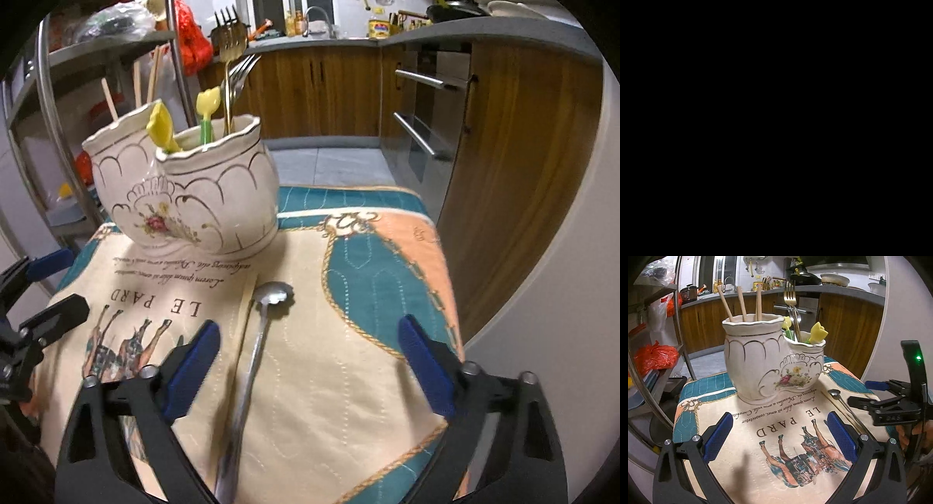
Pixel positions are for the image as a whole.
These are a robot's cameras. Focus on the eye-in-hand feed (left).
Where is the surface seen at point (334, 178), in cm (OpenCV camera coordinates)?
(12.7, -42.3, 125.8)

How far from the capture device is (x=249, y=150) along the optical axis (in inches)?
5.49

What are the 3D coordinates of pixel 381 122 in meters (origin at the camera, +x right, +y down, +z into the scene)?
(0.456, -0.867, 1.326)

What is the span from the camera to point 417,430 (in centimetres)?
9.2

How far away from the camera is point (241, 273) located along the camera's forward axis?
0.179 meters

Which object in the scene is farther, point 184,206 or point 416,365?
point 184,206

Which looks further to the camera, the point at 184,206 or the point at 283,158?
the point at 283,158

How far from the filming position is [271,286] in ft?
0.533

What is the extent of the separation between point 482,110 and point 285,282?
0.517m

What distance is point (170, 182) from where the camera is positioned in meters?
0.133

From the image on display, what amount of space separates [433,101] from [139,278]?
821 mm

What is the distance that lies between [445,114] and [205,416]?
0.755 metres

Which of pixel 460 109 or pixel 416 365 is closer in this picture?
pixel 416 365

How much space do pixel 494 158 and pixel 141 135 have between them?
20.78 inches

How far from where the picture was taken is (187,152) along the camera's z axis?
0.118 m

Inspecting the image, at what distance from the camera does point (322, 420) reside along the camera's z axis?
0.103m

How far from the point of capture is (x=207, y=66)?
1.084 metres
